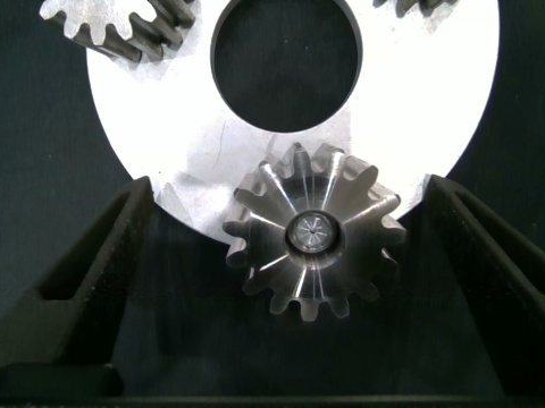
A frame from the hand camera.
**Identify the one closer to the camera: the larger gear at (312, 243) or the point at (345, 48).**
larger gear at (312, 243)

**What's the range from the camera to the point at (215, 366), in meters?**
0.149

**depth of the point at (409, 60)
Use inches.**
4.7

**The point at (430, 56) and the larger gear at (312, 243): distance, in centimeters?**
7.2

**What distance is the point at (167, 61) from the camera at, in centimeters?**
12.0

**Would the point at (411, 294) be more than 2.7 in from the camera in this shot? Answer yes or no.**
yes

